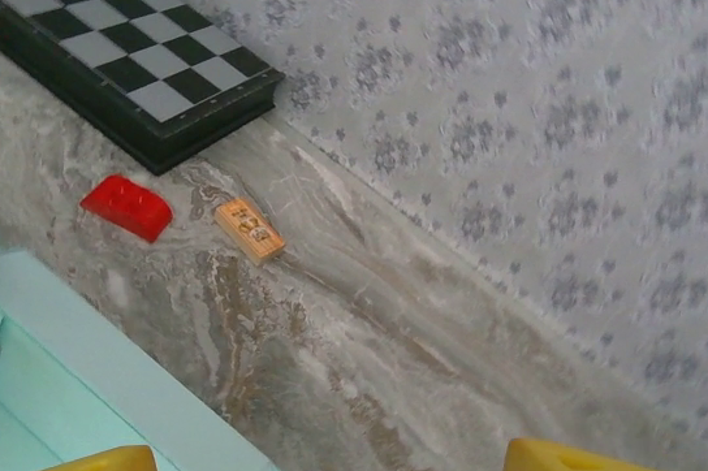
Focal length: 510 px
Which side edge, left or right, would the small red block at (125, 203) leave the frame through if it took the shortest horizontal path out? Answer: Left
To push the wooden block at (238, 219) toward the small red block at (125, 203), which side of the wooden block at (238, 219) does my hand go on, left or right, from the camera's view? Answer: Right
